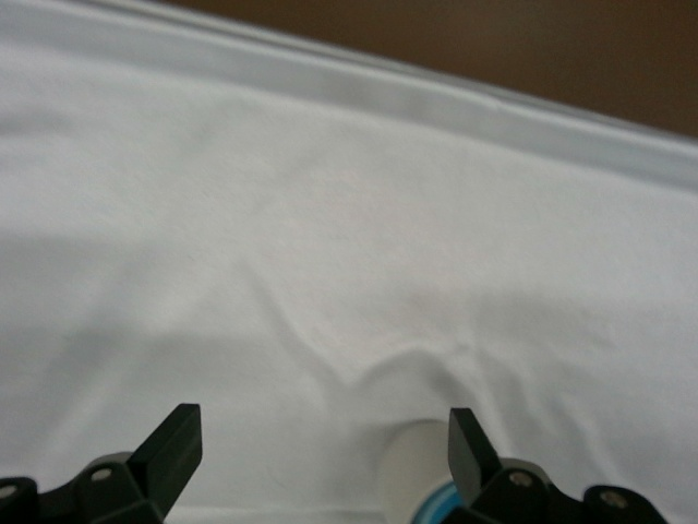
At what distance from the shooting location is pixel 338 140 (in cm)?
31.0

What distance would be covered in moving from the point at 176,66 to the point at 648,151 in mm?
372

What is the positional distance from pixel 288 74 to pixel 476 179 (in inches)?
6.28

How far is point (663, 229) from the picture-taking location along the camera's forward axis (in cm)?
34.8

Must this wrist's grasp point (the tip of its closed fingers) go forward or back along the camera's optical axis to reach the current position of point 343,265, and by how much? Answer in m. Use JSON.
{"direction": "forward", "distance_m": 0.149}

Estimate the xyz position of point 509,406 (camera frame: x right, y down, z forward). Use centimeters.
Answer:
(12.5, 11.1, 33.5)

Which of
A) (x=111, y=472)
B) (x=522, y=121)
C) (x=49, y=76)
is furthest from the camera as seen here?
(x=522, y=121)

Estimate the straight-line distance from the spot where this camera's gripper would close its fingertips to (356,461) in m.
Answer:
0.179

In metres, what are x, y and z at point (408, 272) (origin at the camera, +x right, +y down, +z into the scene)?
(0.042, 0.004, 0.321)

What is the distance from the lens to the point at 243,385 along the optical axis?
12.10 inches

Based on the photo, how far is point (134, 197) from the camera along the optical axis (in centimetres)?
29.2

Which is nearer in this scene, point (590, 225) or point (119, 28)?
point (119, 28)

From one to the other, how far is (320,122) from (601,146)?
227 mm

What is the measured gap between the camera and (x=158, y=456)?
0.387ft

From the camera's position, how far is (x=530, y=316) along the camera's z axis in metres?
0.335

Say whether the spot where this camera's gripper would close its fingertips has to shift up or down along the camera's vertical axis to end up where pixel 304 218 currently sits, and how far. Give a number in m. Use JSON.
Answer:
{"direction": "up", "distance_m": 0.097}

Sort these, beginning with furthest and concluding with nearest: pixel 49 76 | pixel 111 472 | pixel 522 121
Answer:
pixel 522 121, pixel 49 76, pixel 111 472

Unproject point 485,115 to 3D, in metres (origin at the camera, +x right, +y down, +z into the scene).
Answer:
(0.103, -0.117, 0.324)

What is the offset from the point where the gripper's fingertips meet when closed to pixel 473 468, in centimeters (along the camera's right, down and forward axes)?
(4.4, -0.6, -4.6)

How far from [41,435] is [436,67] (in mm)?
387

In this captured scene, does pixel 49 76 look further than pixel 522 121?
No

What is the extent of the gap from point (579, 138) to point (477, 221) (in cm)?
10.9

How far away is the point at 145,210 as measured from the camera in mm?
293

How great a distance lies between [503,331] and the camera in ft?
1.091

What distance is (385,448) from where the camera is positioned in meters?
0.323

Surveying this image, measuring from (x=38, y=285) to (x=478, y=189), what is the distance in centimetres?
32.2
